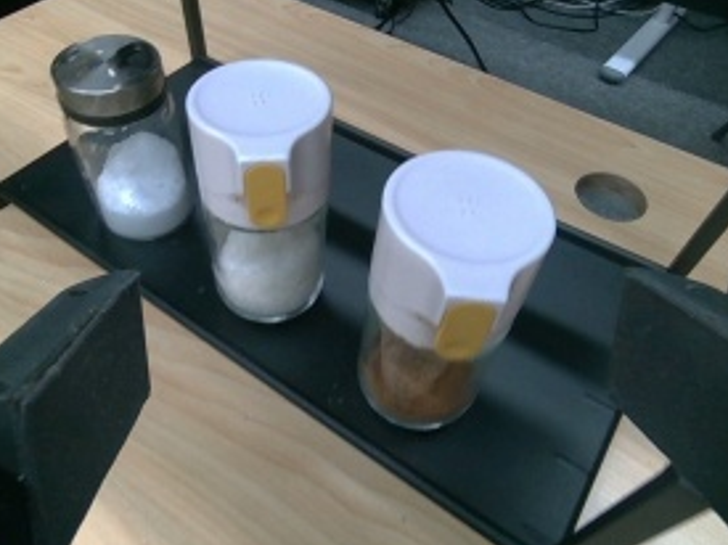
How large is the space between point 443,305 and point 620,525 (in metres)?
0.083

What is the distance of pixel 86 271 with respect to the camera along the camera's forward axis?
345mm

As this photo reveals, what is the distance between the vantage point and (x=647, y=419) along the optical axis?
9.4 cm

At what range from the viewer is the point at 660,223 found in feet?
1.343

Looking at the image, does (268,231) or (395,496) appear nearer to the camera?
(268,231)

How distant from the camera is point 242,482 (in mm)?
276

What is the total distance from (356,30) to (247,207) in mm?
379

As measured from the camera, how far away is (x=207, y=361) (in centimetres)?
31.4

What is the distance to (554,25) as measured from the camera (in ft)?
5.951

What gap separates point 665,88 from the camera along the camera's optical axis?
1.630m

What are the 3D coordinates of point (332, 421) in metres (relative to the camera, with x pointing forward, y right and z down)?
(0.281, -0.016, 0.072)

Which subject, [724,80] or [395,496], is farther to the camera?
[724,80]

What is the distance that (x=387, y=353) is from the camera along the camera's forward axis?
23.9 centimetres

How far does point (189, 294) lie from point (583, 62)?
5.474ft

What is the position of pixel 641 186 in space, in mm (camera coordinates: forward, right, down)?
(431, 201, -63)

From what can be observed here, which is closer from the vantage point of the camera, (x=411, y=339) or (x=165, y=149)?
(x=411, y=339)

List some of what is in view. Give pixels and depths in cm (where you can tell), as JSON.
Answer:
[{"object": "glass shaker", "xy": [123, 138]}, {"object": "brown jar", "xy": [451, 289], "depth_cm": 18.3}, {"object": "white-capped jar", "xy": [260, 189], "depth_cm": 21.7}]

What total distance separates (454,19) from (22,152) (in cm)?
162.0
